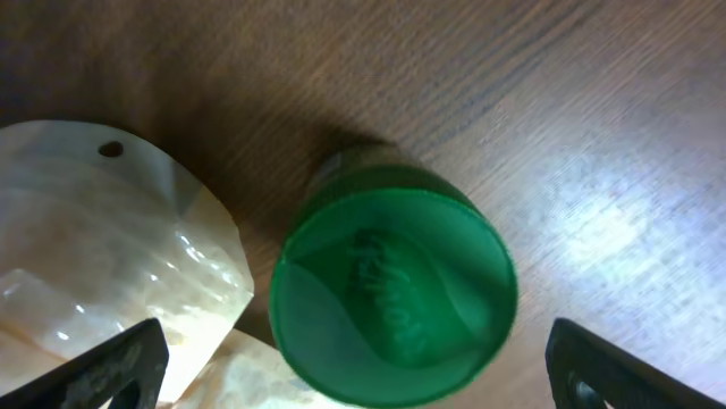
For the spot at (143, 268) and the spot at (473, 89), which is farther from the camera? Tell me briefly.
The spot at (473, 89).
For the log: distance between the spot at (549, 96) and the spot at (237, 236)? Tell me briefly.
The distance is about 156 millimeters.
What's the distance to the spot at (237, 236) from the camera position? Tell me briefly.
Around 172 millimeters.
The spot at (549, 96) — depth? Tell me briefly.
Roughly 165 millimeters from the viewpoint.
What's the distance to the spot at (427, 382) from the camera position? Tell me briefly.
It's roughly 104 millimeters from the lens.
